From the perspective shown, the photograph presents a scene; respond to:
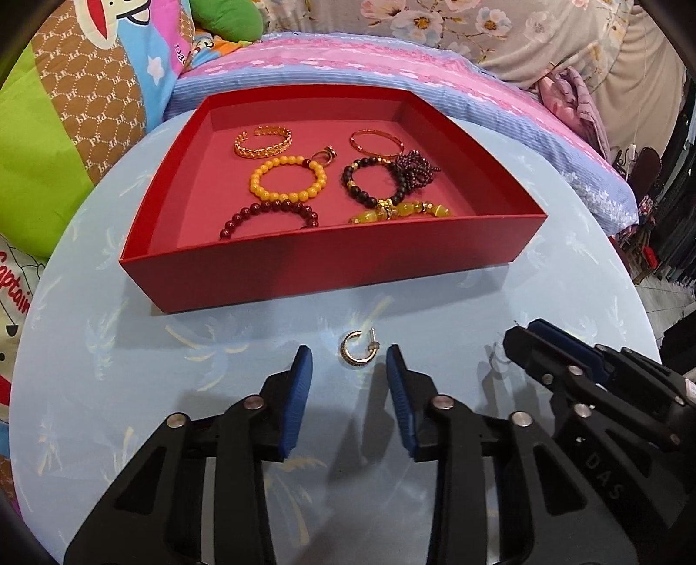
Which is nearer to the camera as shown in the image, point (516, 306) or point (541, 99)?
point (516, 306)

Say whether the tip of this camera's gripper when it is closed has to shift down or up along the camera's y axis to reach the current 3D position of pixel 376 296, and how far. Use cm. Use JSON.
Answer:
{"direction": "up", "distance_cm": 2.7}

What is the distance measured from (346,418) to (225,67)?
59.2cm

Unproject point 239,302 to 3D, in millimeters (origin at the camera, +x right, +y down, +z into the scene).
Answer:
(-58, 11, 135)

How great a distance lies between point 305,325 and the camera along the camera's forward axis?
0.447 feet

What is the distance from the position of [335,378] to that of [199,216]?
0.147 metres

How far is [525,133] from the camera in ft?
1.258

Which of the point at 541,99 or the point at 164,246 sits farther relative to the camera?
the point at 541,99

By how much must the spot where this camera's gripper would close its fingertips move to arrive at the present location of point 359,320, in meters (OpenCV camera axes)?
(0.006, -0.015, 0.011)

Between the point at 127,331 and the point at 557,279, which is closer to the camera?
the point at 127,331

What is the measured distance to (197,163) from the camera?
0.198m

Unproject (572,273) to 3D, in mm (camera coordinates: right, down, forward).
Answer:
(209, -9, 185)

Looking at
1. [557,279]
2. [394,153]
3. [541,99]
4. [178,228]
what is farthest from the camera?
[541,99]

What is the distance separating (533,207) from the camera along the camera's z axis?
0.476 ft

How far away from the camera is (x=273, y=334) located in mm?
132

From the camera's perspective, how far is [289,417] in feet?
0.245

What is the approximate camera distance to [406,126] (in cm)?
28.1

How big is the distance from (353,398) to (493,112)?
524 millimetres

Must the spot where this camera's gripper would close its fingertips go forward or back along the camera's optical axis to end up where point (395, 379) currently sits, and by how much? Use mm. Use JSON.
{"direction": "back", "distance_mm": 29}

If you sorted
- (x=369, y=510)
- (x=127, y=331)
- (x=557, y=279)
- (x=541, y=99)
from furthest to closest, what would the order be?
(x=541, y=99)
(x=557, y=279)
(x=127, y=331)
(x=369, y=510)

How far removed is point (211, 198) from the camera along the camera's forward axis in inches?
7.14

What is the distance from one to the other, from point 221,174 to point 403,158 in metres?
0.163

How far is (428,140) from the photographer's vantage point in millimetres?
249

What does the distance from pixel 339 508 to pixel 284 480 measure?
2.8 centimetres

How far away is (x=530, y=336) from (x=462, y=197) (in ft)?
0.480

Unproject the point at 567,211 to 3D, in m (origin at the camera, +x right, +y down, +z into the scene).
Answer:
(0.284, -0.093, 0.250)

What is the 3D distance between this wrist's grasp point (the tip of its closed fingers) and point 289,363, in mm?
29
